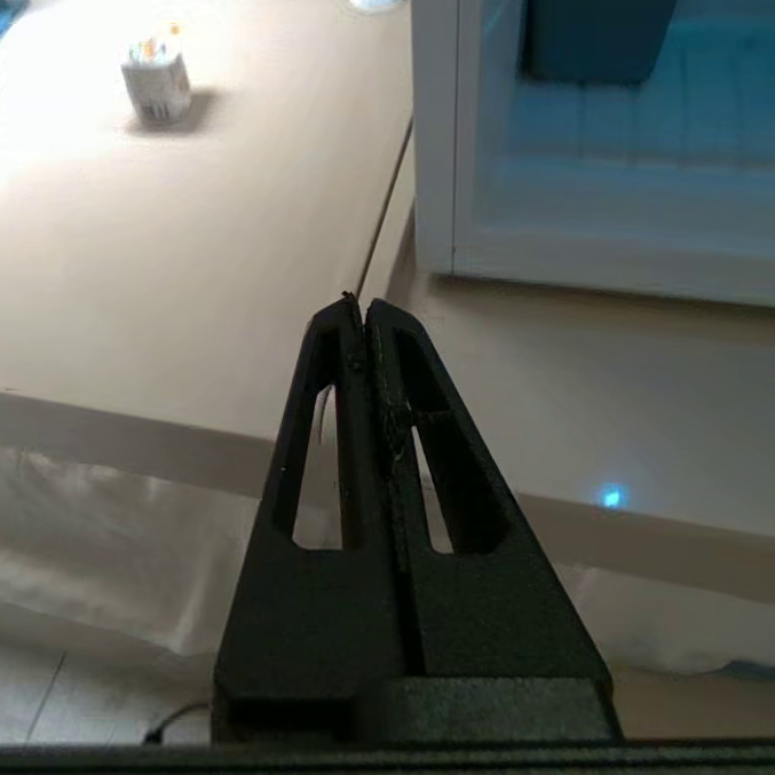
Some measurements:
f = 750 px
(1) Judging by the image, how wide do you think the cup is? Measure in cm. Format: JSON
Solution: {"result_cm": 4.9}
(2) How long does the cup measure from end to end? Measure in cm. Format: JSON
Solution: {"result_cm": 7.0}
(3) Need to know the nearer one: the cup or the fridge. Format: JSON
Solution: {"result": "fridge"}
